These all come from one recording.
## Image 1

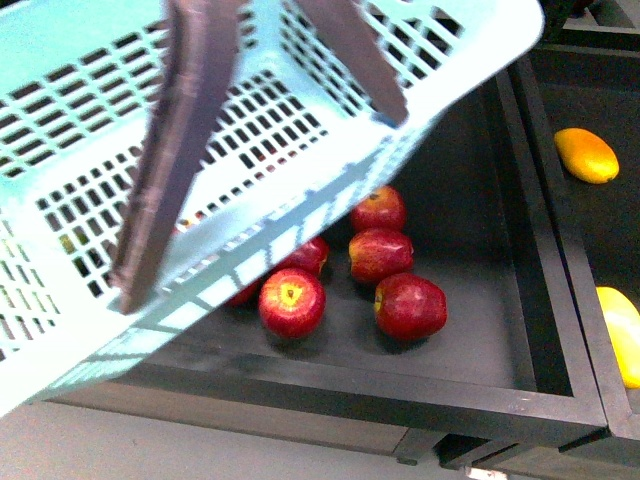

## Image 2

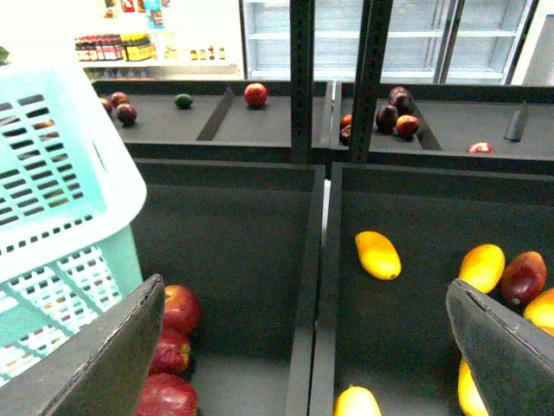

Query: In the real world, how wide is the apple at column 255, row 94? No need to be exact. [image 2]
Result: roughly 0.10 m
